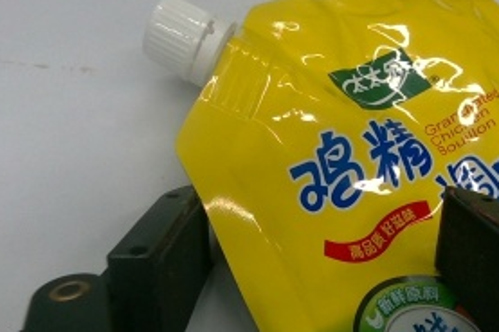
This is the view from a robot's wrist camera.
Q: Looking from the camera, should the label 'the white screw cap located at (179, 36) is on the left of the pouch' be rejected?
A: No
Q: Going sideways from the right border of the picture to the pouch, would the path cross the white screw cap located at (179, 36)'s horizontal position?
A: No
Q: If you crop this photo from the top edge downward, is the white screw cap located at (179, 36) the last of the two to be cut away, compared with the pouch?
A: No
